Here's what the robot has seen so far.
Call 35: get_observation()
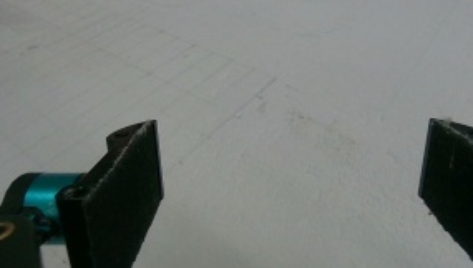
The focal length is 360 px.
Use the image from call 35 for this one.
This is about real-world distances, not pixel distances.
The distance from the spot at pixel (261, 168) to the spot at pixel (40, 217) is 131 mm.
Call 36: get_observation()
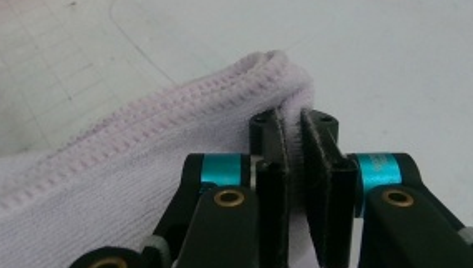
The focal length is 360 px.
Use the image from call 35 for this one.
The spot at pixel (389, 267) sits 151 mm from the camera.
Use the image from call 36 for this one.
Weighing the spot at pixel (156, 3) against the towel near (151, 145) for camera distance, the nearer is the towel near (151, 145).
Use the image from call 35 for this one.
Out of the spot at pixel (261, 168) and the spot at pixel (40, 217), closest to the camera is the spot at pixel (40, 217).
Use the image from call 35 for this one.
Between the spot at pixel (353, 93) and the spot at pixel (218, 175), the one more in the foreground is the spot at pixel (218, 175).
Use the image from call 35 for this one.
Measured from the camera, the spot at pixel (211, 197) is 182 mm away.
